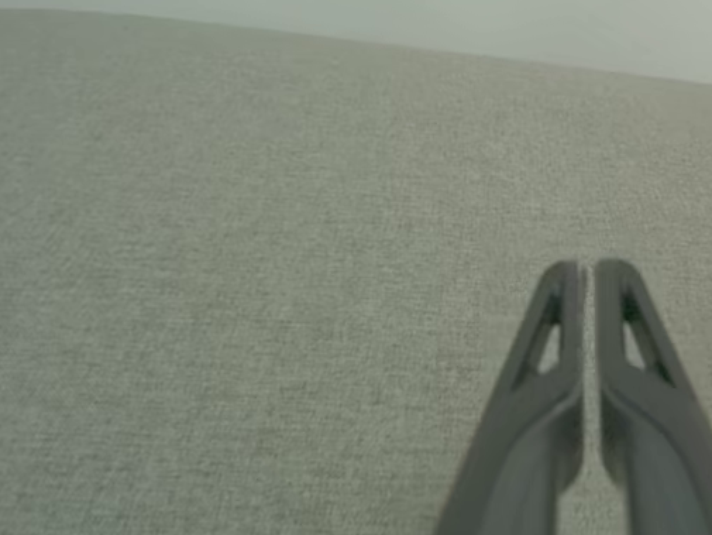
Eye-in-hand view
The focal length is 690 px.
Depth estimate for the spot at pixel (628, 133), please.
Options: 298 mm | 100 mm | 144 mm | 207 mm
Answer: 298 mm
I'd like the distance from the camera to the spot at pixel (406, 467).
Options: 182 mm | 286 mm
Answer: 182 mm
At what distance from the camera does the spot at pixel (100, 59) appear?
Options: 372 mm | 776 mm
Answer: 372 mm
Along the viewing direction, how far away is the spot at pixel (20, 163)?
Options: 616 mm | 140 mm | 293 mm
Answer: 293 mm
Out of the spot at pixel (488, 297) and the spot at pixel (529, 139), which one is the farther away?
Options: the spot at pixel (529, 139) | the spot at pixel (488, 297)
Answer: the spot at pixel (529, 139)
